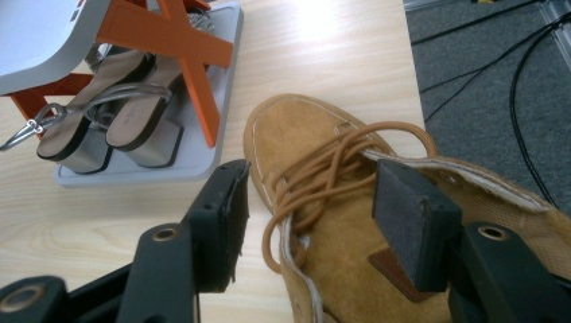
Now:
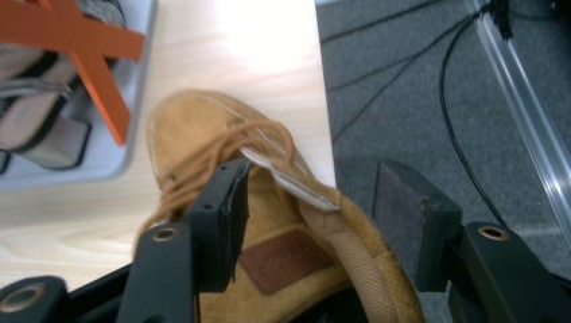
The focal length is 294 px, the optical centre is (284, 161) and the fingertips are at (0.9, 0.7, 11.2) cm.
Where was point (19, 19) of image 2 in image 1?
[148, 27]
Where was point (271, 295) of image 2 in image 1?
[421, 303]
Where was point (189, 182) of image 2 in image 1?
[303, 183]
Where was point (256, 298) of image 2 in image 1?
[407, 304]
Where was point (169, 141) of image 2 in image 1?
[273, 143]
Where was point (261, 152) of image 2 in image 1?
[387, 154]
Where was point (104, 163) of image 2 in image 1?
[195, 164]
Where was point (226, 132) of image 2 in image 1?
[339, 134]
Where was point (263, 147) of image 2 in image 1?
[386, 149]
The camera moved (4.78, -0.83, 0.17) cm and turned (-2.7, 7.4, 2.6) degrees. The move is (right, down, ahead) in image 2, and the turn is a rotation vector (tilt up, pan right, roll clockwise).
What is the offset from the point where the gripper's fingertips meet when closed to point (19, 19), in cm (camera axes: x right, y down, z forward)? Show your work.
In image 1: (148, 27)
Lens distortion: small
Without the rotation = (148, 27) rotated by (2.7, -7.4, -2.6) degrees = (88, 7)
Disparity in x = 88 - 19 = 69 px
Pixels from centre = 88 - 284 = -196 px
Depth = (focal length * move right - pixels from centre * move ahead) / disparity = (294 * 4.78 - (-196) * 0.17) / 69 = (1405.32 - (-33.32)) / 69 = 1438.64 / 69 = 20.8 cm
Right of the camera ≈ -18.9 cm
Down from the camera ≈ -10.2 cm
Offset = (right, down, depth) - fingertips = (-18.9, -10.2, 20.8) - (0.9, 0.7, 11.2) = (-19.8, -10.9, 9.6) cm
Between the fingers? no
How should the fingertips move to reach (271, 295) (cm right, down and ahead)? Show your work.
In image 1: (421, 303)
Lens distortion: small
Without the rotation = (421, 303) rotated by (2.7, -7.4, -2.6) degrees = (380, 275)
Disparity in x = 380 - 271 = 109 px
Pixels from centre = 380 - 284 = 96 px
Depth = (focal length * move right - pixels from centre * move ahead) / disparity = (294 * 4.78 - 96 * 0.17) / 109 = (1405.32 - 16.32) / 109 = 1389 / 109 = 12.7 cm
Right of the camera = (x - centre x) * depth / focal length = (271 - 284) * 12.7 / 294 = -0.6 cm
Down from the camera = (y - centre y) * depth / focal length = (295 - 161) * 12.7 / 294 = 5.8 cm
Offset = (right, down, depth) - fingertips = (-0.6, 5.8, 12.7) - (0.9, 0.7, 11.2) = (-1.5, 5.1, 1.5) cm
Between the fingers? no
